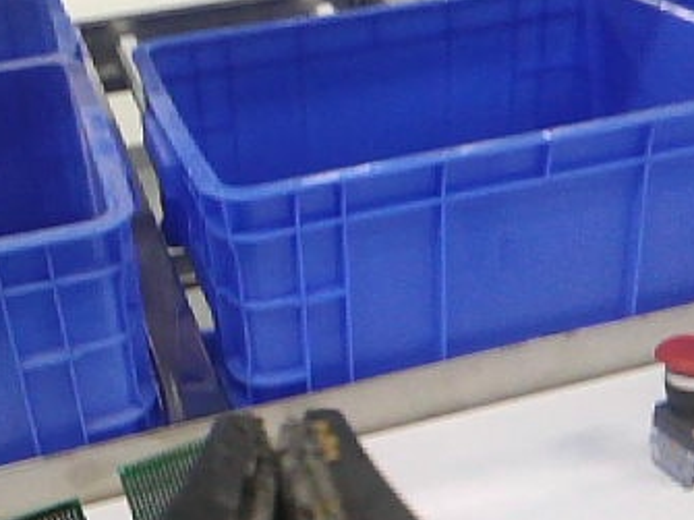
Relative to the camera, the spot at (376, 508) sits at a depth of 3.5in.
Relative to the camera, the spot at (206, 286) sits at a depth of 27.4in.
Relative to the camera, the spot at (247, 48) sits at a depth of 32.8in.
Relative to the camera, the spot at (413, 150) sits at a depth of 35.9in.
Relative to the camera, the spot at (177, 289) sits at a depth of 29.9in.
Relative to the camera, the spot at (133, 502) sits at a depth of 18.3in.
